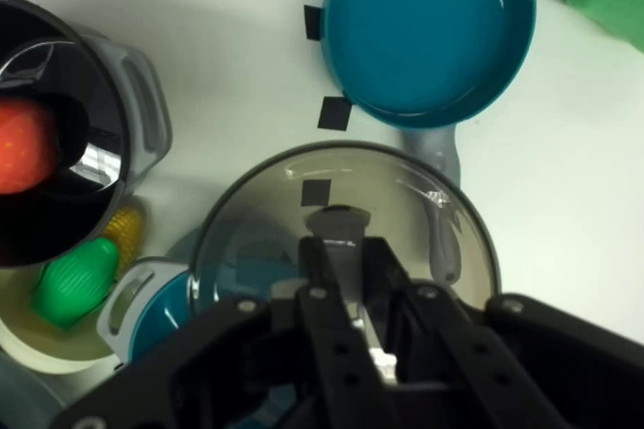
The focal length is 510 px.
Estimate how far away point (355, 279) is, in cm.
16.3
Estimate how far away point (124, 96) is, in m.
0.21
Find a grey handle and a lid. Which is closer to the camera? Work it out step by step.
Grey handle: at (154, 270), depth ~ 23.2 cm
Lid: at (408, 208), depth ~ 17.9 cm
Depths: 17.9 < 23.2
Answer: lid
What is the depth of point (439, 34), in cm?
29.1
